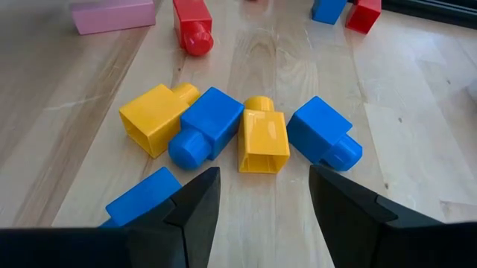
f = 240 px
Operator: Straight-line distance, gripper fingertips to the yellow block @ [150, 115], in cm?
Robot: 9 cm
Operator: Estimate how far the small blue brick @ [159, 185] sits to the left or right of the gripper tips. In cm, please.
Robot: 6 cm left
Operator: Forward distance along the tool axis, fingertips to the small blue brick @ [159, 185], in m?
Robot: 0.02 m
